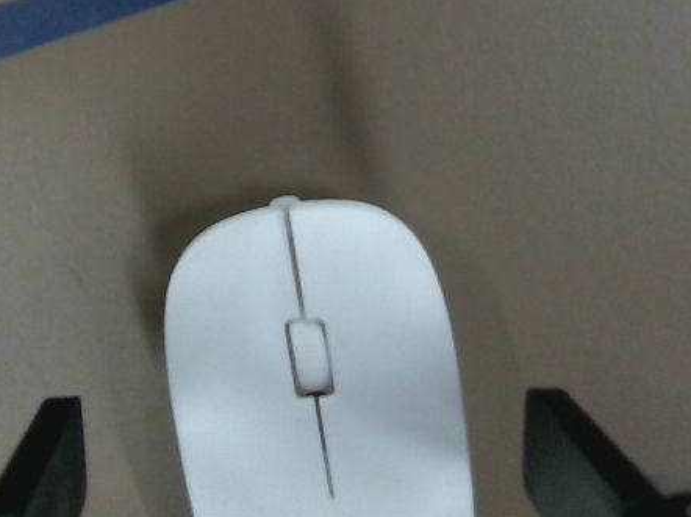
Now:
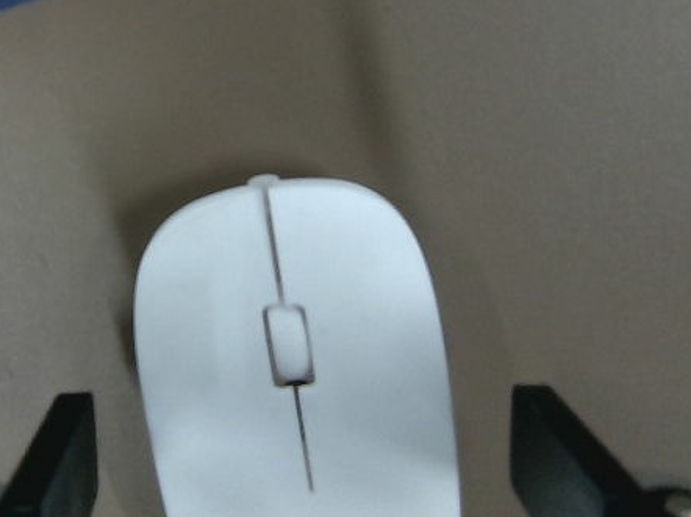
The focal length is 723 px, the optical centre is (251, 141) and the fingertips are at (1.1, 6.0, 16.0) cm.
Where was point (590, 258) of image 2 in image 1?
[595, 274]
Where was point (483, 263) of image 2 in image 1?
[493, 279]
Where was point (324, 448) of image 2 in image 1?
[344, 454]
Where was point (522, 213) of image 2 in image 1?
[529, 232]
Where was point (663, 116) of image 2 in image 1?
[662, 139]
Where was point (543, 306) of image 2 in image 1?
[550, 319]
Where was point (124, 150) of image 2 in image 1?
[154, 172]
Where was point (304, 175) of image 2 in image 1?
[322, 196]
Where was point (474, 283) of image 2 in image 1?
[484, 298]
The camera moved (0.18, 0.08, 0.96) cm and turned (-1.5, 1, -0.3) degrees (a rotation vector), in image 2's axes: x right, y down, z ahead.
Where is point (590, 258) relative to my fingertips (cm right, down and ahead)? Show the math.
Same point in image 1: (595, 274)
Lens distortion: small
With the camera's turn undone = (595, 274) rotated by (1.5, -1, 0.3) degrees = (578, 255)
Shift in x = 578 - 590 = -12 px
Pixels from centre = 578 - 251 = 327 px
Depth = (focal length * move right - pixels from centre * move ahead) / shift = (723 * 0.18 - 327 * 0.96) / (-12) = (130.14 - 313.92) / (-12) = -183.78 / (-12) = 15.3 cm
Right of the camera = (x - centre x) * depth / focal length = (590 - 251) * 15.3 / 723 = 7.2 cm
Down from the camera = (y - centre y) * depth / focal length = (258 - 141) * 15.3 / 723 = 2.5 cm
From the fingertips = (right, down, depth) - fingertips = (7.2, 2.5, 15.3) - (1.1, 6.0, 16.0) = (6.1, -3.5, -0.7) cm
Would closing now pinch that exact spot? no
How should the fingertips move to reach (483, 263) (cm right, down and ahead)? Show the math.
Same point in image 1: (493, 279)
Lens distortion: small
With the camera's turn undone = (493, 279) rotated by (1.5, -1, 0.3) degrees = (477, 260)
Shift in x = 477 - 483 = -6 px, too small to triangulate
Depth by eye: about 15.1 cm
Right of the camera = (x - centre x) * depth / focal length = (483 - 251) * 15.1 / 723 = 4.8 cm
Down from the camera = (y - centre y) * depth / focal length = (263 - 141) * 15.1 / 723 = 2.5 cm
From the fingertips = (right, down, depth) - fingertips = (4.8, 2.5, 15.1) - (1.1, 6.0, 16.0) = (3.7, -3.5, -0.9) cm
Would closing now pinch that exact spot? no
